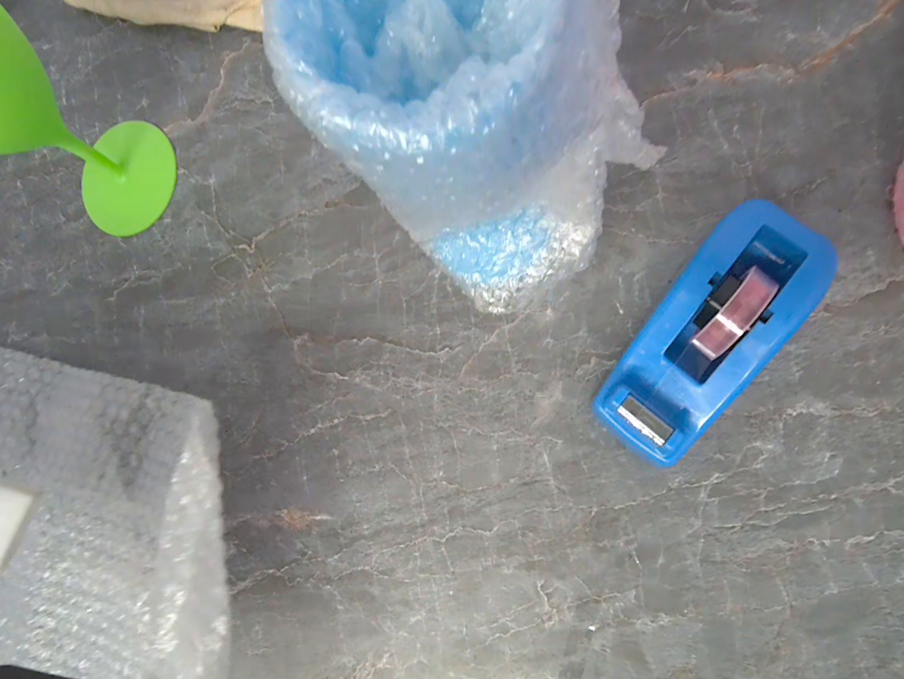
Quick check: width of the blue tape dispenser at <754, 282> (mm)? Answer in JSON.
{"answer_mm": 51}
